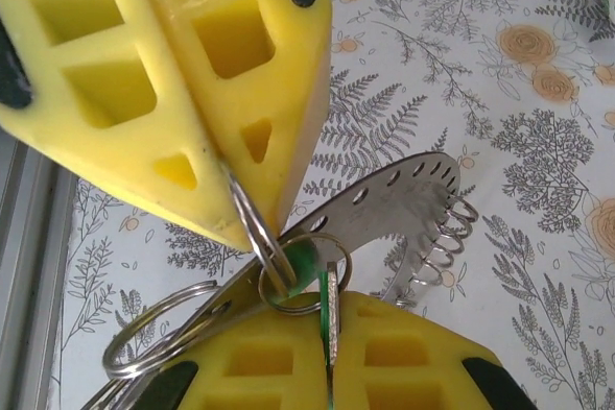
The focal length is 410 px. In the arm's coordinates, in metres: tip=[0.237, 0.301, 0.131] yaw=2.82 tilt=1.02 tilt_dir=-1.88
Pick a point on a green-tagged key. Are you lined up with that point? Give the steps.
Green-tagged key: at (329, 310)
Where the gripper would land if lowered straight down: (335, 370)
Gap right in the picture ≈ 0.001 m
Gap up in the picture ≈ -0.004 m
Picture right, in the arm's axes = (cos(yaw), sin(yaw)) = (cos(2.82), sin(2.82)) = (-0.949, 0.316)
Picture up, in the arm's axes = (-sin(yaw), cos(yaw)) = (-0.316, -0.949)
Move = gap right · picture right + gap up · picture up = 0.001 · (-0.949, 0.316) + (-0.004) · (-0.316, -0.949) = (0.000, 0.004) m
Target = tip + move = (0.237, 0.301) + (0.000, 0.004) = (0.237, 0.305) m
Distance to move = √(0.000² + 0.004²) = 0.004 m
Lined up (within 0.02 m)? 0.004 < 0.02, so yes
